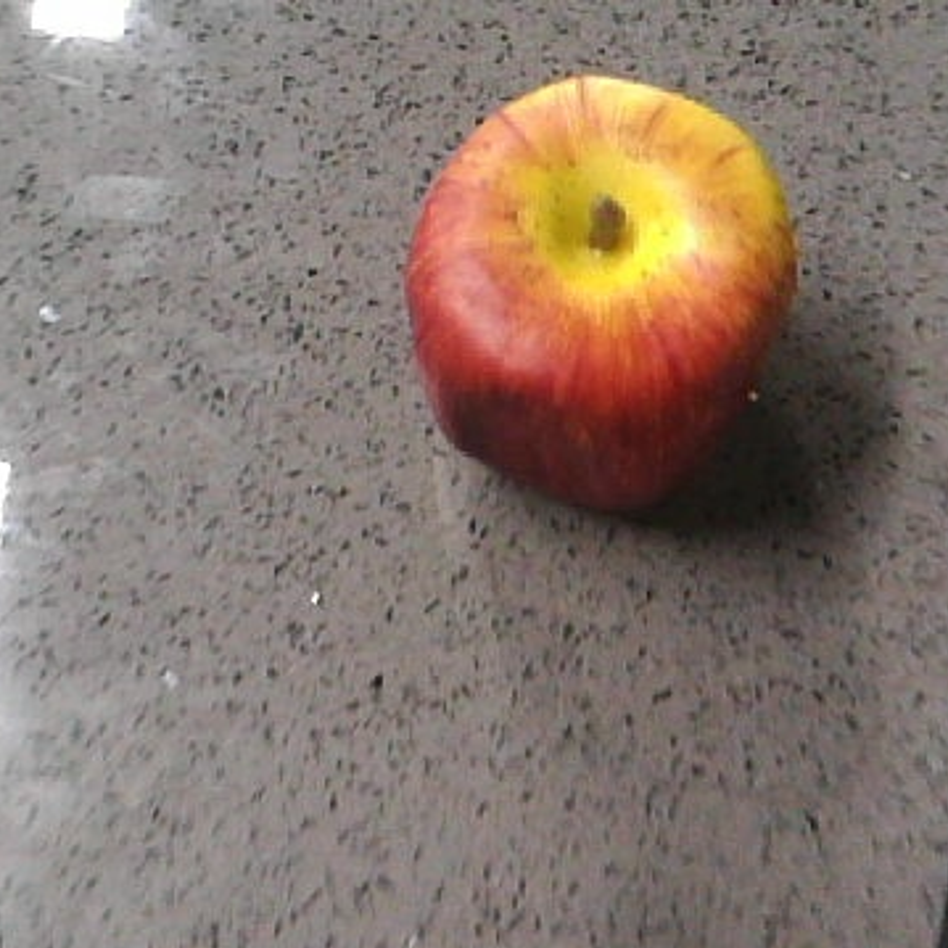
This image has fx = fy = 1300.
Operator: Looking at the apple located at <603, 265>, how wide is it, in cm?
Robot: From the image, the width of the apple located at <603, 265> is estimated at 6.3 cm.
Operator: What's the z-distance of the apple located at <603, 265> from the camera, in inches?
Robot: From the viewpoint of this photo, the apple located at <603, 265> is 8.5 in away.
